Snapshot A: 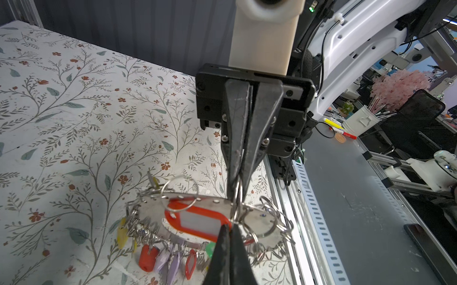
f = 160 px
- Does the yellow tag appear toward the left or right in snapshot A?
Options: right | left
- left
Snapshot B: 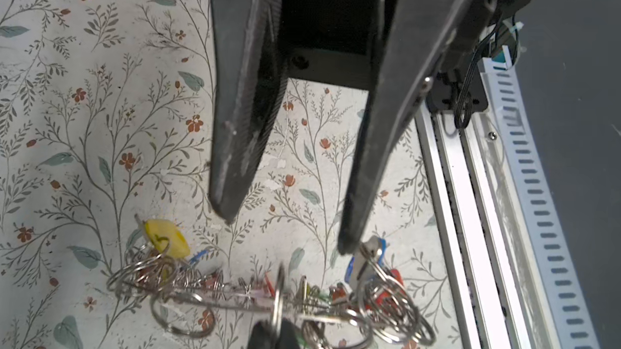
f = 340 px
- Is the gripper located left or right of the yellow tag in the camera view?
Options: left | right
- right
